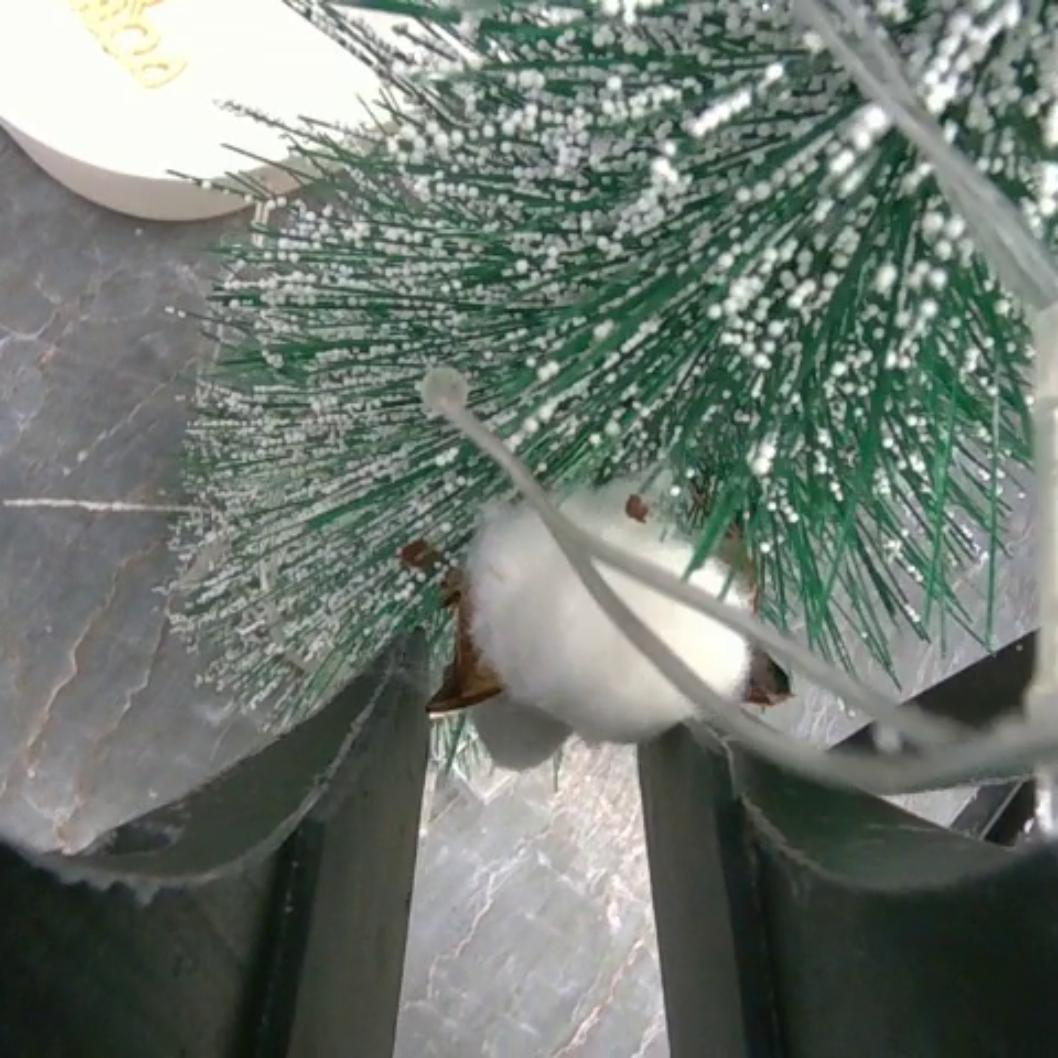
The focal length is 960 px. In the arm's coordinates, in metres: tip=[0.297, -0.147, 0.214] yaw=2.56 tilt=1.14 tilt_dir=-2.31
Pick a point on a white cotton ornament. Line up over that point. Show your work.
White cotton ornament: at (571, 671)
Going straight down, the gripper lands at: (531, 650)
Gap right in the picture ≈ -0.002 m
Gap up in the picture ≈ -0.005 m
Picture right, in the arm's axes = (cos(yaw), sin(yaw)) = (cos(2.56), sin(2.56)) = (-0.836, 0.549)
Picture up, in the arm's axes = (-sin(yaw), cos(yaw)) = (-0.549, -0.836)
Move = gap right × picture right + gap up × picture up = -0.002 × (-0.836, 0.549) + (-0.005) × (-0.549, -0.836) = (0.004, 0.003) m
Target = tip + move = (0.297, -0.147) + (0.004, 0.003) = (0.301, -0.144) m
Distance to move = √(0.004² + 0.003²) = 0.005 m
Lined up already (within 0.02 m)? 0.005 < 0.02, so yes
